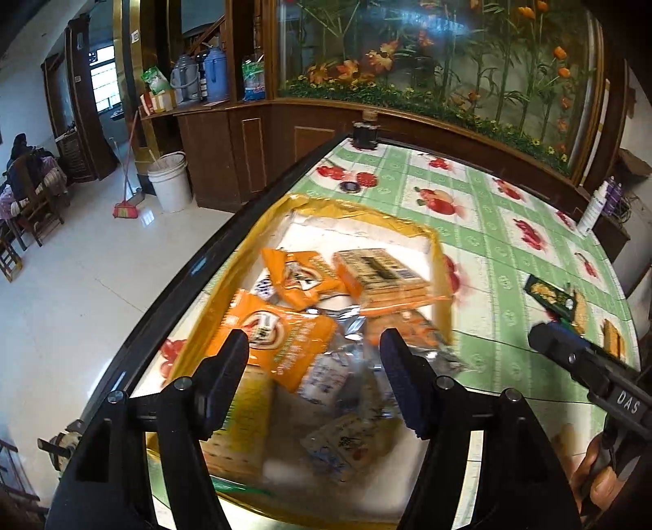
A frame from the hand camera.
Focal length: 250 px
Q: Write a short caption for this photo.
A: A black gripper reaches toward a tray of packaged snacks on a table with a green checked, fruit-patterned cover.
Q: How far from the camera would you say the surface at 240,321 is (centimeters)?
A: 19.6 cm.
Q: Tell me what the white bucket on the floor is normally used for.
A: A bucket like that is normally used for holding rubbish or carrying water and other materials.
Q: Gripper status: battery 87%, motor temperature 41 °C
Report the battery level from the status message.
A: 87%
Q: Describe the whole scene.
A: A black gripper is held over a gold-rimmed tray full of wrapped snacks, many in orange packaging, on a table with a green and white fruit-patterned cover. Behind the table is a large glass panel showing plants and orange flowers, set in dark wood. To the left, a tiled floor holds a white bucket, a red dustpan or broom and some wooden chairs.
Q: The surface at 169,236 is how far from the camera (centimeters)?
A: 146.4 cm.
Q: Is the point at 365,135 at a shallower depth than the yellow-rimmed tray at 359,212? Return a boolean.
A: False
